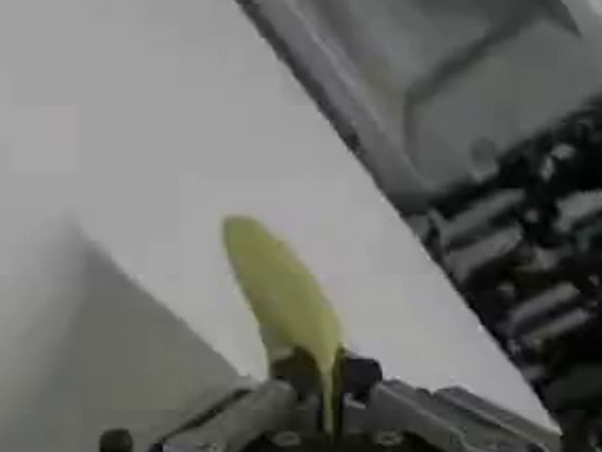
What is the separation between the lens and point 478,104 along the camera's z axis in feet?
3.80

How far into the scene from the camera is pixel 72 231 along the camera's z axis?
10.65 inches

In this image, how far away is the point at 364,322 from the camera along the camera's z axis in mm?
475

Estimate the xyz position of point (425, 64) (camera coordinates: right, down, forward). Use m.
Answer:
(0.255, -0.333, 1.429)

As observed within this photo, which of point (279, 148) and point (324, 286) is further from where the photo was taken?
point (279, 148)

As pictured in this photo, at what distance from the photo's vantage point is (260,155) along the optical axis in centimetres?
47.0

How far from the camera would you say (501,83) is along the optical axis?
3.833ft

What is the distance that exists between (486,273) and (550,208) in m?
0.17

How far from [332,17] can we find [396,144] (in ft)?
0.96

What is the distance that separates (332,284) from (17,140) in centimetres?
24.4

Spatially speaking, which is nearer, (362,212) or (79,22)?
(79,22)

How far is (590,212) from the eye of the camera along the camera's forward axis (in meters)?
1.20

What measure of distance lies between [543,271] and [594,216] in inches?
8.34

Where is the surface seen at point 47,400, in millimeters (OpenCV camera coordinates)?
(-81, 55, 221)

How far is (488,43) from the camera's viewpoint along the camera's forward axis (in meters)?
1.37

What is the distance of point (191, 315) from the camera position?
0.31m

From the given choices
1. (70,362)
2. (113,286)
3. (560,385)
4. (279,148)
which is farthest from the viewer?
(560,385)

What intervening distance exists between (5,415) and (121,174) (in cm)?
13.9

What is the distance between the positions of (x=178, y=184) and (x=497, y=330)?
3.902ft

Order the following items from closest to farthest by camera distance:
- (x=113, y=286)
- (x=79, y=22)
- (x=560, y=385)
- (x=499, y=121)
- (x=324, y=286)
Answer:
(x=113, y=286) → (x=79, y=22) → (x=324, y=286) → (x=499, y=121) → (x=560, y=385)

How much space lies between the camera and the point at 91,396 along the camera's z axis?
238 mm

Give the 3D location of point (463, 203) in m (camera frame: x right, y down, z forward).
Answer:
(0.321, -0.045, 1.390)

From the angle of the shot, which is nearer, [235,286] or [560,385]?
[235,286]
